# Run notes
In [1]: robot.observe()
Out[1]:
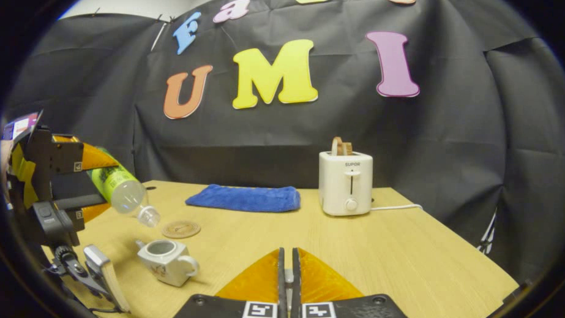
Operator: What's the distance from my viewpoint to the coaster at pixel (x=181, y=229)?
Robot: 382 mm
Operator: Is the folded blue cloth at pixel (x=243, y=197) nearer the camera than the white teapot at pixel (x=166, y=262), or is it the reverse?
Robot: the white teapot
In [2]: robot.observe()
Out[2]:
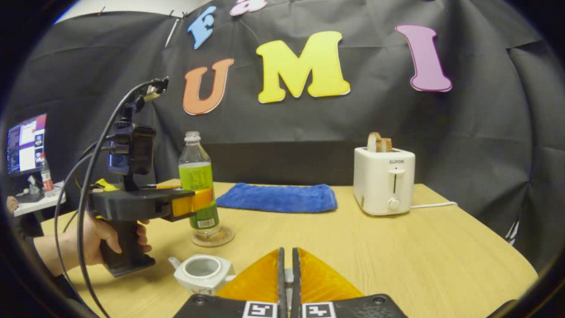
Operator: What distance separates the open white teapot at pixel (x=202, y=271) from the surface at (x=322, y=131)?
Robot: 602 mm
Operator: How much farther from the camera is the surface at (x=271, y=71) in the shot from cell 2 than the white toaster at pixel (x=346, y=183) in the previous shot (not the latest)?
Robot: 286 mm
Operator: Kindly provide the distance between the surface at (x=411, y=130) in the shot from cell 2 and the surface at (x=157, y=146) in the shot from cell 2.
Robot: 1246 mm
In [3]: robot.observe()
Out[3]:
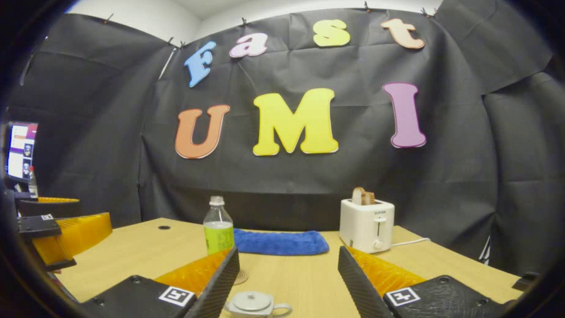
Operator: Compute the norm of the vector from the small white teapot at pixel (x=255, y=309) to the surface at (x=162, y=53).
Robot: 1670 mm
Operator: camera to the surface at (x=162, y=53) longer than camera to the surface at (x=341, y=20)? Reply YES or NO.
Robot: YES
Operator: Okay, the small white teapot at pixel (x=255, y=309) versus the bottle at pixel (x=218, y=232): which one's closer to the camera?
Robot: the small white teapot
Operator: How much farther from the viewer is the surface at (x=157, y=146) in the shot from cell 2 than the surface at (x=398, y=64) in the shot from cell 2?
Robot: 488 mm
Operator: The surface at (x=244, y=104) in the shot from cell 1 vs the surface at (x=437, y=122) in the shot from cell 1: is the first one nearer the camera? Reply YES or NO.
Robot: NO
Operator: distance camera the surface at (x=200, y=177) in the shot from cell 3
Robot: 882 mm
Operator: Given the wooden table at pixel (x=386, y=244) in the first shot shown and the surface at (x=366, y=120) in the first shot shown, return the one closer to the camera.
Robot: the wooden table at pixel (x=386, y=244) in the first shot shown
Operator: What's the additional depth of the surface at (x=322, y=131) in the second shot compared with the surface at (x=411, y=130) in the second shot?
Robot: 138 mm
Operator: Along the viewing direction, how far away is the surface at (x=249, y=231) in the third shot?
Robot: 759 mm
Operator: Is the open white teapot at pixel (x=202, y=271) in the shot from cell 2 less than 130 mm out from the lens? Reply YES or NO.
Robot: NO
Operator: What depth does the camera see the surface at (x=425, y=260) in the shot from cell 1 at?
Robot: 210 mm
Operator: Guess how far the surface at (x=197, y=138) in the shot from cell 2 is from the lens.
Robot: 302 mm
